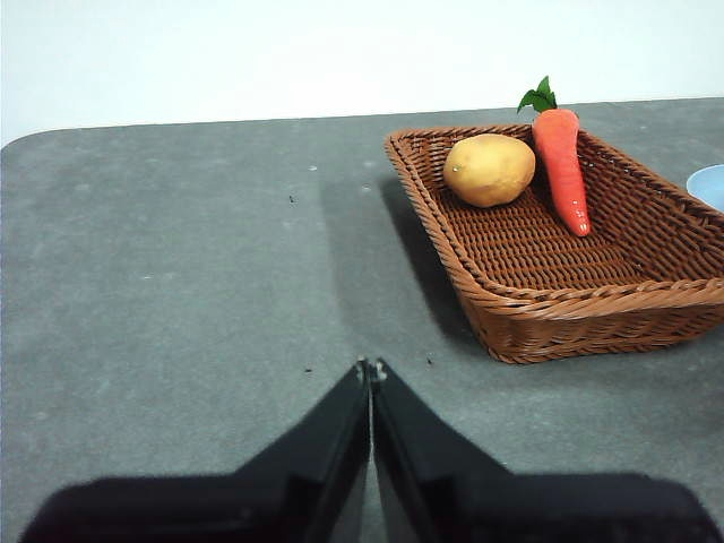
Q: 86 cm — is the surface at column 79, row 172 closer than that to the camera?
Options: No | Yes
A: Yes
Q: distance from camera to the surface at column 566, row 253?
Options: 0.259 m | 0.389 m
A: 0.389 m
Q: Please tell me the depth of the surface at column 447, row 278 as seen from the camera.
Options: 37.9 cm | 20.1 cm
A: 37.9 cm
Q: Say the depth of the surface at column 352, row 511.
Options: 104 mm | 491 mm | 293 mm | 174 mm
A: 104 mm
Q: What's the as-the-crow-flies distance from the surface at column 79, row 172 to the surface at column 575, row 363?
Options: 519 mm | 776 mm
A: 519 mm
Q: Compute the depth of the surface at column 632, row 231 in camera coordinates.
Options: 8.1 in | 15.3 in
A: 15.3 in
